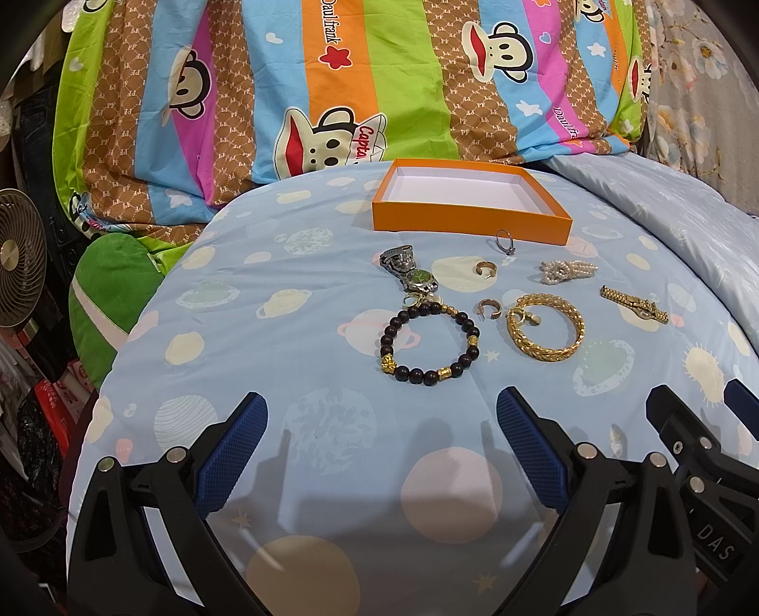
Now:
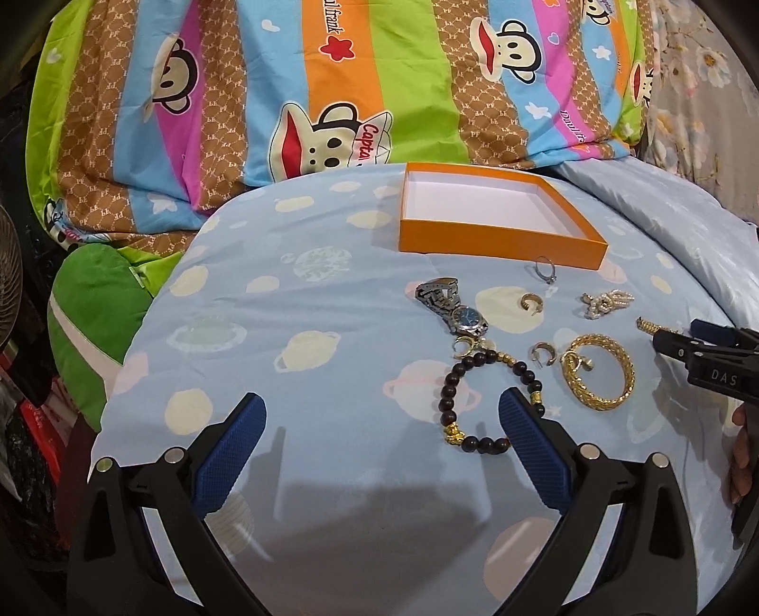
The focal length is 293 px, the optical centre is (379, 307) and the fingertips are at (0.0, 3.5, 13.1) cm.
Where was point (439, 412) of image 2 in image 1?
[380, 347]
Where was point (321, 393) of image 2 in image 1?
[288, 332]
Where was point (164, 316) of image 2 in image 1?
[175, 284]
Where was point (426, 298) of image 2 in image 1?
[387, 264]
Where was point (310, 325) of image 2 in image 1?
[289, 285]
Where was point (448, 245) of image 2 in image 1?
[417, 223]
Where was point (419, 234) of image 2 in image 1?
[390, 214]
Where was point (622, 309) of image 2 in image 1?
[585, 278]
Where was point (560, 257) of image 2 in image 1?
[525, 232]
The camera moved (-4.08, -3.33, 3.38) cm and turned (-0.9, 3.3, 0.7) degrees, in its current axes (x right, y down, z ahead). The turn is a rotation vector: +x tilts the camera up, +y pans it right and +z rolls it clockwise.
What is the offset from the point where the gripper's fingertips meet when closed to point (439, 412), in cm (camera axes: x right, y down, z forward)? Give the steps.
In image 1: (380, 347)
Lens distortion: small
Without the rotation = (380, 347) rotated by (0.9, -3.3, -0.7) degrees = (364, 342)
Disparity in x = 364 - 439 = -75 px
Pixels from centre = 364 - 379 = -15 px
Depth = (focal length × move right - pixels from centre × move ahead) / disparity = (293 × (-4.08) - (-15) × 3.38) / (-75) = (-1195.44 - (-50.7)) / (-75) = -1144.74 / (-75) = 15.3 cm
Right of the camera ≈ 3.3 cm
Down from the camera ≈ 5.8 cm
Offset = (right, down, depth) - fingertips = (3.3, 5.8, 15.3) - (0.0, 3.5, 13.1) = (3.3, 2.3, 2.2) cm
Would closing now pinch that exact spot? no
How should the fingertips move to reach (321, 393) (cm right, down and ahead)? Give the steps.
In image 1: (288, 332)
Lens distortion: small
Without the rotation = (288, 332) rotated by (0.9, -3.3, -0.7) degrees = (270, 329)
Disparity in y = 329 - 393 = -64 px
Pixels from centre = 329 - 307 = 22 px
Depth = (focal length × move down - pixels from centre × move ahead) / disparity = (293 × (-3.33) - 22 × 3.38) / (-64) = (-975.69 - 74.36) / (-64) = -1050.05 / (-64) = 16.4 cm
Right of the camera ≈ -3.4 cm
Down from the camera ≈ 5.0 cm
Offset = (right, down, depth) - fingertips = (-3.4, 5.0, 16.4) - (0.0, 3.5, 13.1) = (-3.4, 1.5, 3.3) cm
Would closing now pinch that exact spot? no
